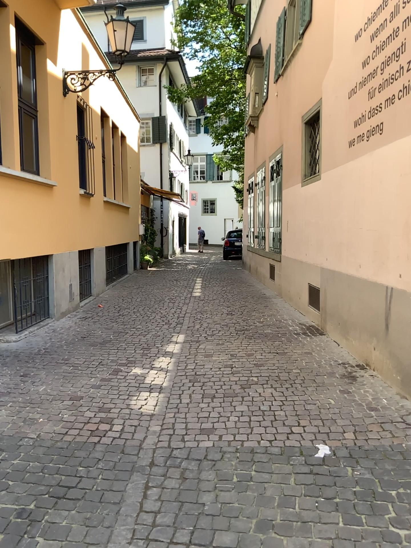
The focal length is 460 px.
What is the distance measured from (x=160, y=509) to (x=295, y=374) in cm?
238

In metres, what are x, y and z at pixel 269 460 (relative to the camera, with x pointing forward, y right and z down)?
(2.93, 0.41, 1.20)

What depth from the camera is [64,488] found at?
103 inches

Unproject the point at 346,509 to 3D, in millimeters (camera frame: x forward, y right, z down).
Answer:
(2412, 742, 1254)

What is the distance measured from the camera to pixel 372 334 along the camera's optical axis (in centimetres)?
454

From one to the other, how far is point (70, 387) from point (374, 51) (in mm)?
4270

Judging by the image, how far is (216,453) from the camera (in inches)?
119

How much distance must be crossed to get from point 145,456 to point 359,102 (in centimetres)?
393

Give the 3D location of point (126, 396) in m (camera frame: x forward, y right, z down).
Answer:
(4.05, -0.71, 1.10)

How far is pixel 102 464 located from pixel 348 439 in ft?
5.49

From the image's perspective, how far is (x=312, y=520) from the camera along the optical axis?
2.33m

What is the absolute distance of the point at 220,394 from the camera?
161 inches

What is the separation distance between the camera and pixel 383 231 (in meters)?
4.31

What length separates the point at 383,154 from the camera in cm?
428

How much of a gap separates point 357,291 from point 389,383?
3.50ft

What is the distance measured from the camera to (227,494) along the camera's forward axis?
101 inches

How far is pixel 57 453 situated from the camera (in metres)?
3.01
